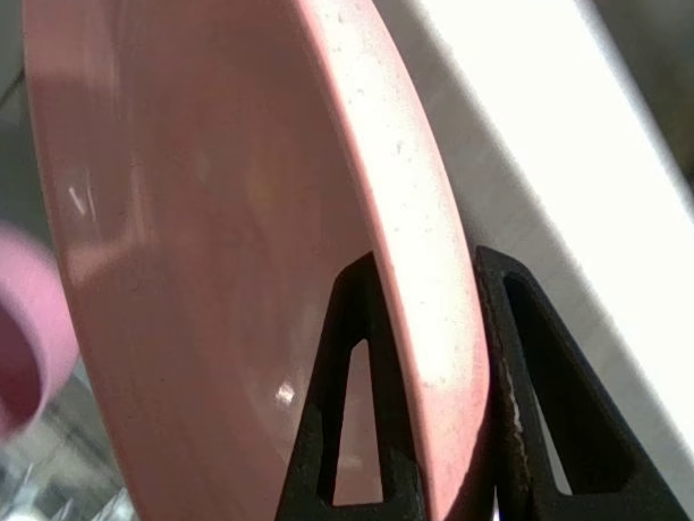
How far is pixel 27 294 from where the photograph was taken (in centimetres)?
42.5

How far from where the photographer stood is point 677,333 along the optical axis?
1.177 feet

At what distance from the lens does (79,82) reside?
23.2cm

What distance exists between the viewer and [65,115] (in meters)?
0.232
